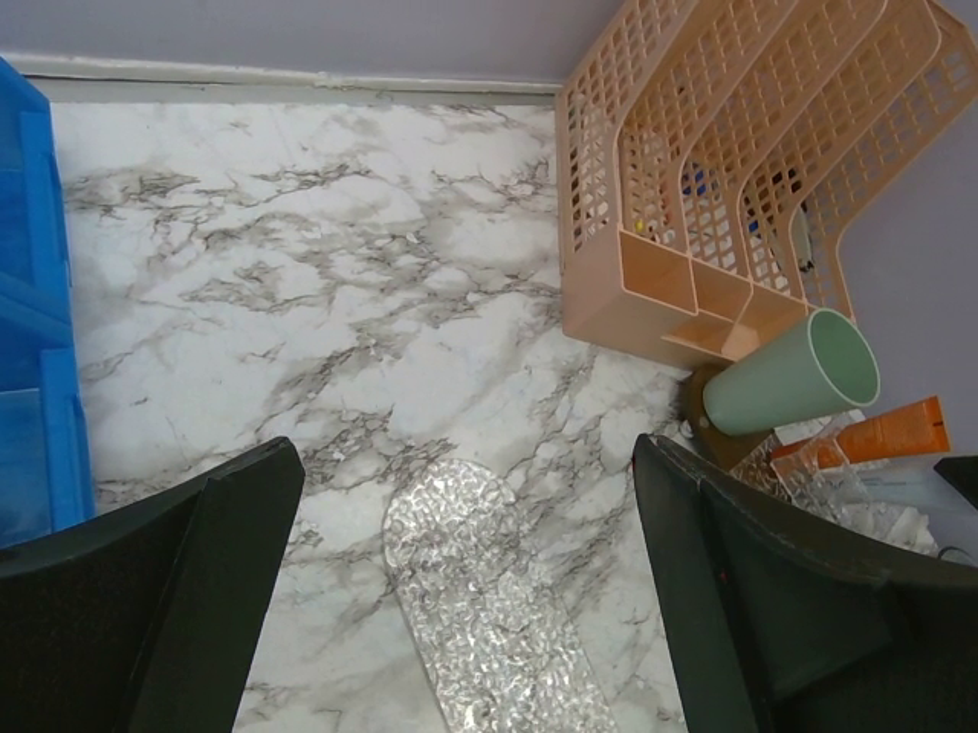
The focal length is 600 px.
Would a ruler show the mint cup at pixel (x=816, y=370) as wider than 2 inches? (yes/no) Yes
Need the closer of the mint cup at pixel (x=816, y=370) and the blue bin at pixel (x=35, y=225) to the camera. The blue bin
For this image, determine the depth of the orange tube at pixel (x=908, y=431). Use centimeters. 47.7 centimeters
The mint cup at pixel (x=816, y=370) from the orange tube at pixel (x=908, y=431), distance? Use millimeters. 99 millimeters
